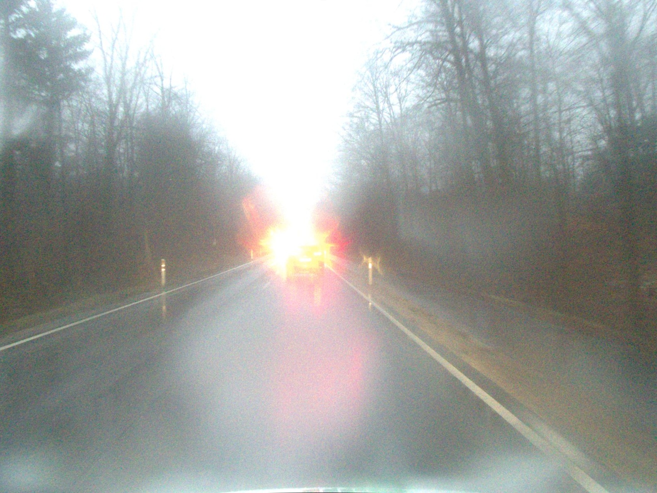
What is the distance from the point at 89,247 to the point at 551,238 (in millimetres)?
23482

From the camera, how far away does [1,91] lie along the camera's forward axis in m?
24.0

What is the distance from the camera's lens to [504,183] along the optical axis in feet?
128

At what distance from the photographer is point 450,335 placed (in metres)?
11.8

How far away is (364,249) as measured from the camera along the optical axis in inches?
1068

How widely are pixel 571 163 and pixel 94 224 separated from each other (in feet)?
78.4

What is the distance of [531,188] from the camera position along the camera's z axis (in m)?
25.5

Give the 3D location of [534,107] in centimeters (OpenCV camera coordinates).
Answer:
(756, -487, 2444)

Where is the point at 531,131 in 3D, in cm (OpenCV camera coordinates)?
(749, -405, 2447)

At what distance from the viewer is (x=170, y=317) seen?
87.3 ft

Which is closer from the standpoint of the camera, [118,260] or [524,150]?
[524,150]

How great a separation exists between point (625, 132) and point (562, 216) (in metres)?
5.33

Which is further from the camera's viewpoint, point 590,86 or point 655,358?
point 590,86

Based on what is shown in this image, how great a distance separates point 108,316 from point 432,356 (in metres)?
9.01

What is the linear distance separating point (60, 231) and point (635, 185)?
72.3 ft

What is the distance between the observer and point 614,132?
20.1 metres

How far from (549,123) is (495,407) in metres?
19.4

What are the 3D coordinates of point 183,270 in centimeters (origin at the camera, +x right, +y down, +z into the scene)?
(-587, 94, 2683)

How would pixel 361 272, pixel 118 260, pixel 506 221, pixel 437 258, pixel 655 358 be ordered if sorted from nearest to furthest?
pixel 655 358 → pixel 361 272 → pixel 506 221 → pixel 118 260 → pixel 437 258

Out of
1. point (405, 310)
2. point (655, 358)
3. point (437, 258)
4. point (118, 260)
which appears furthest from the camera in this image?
point (437, 258)

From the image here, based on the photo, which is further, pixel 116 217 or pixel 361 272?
pixel 116 217

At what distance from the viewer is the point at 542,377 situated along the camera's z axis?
837 centimetres

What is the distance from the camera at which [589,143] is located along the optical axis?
20540 mm
